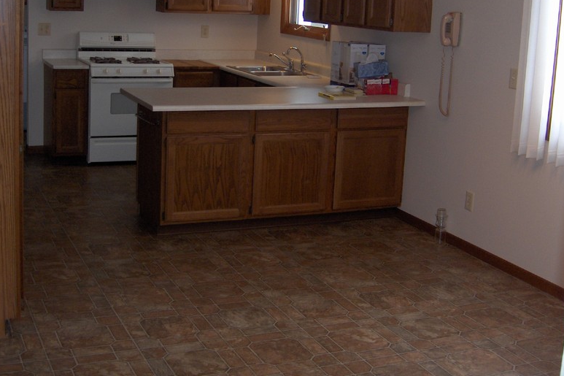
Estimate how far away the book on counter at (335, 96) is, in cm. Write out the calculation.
Edge pixels: (318, 94), (356, 98)
Physical size ≈ 25.2 cm
Apparent size = √((356 - 318)² + (98 - 94)²) = 38 px
Focal length ≈ 750 px
Depth = focal length × physical size / apparent size = 750 × 25.2 / 38 = 497.4 cm
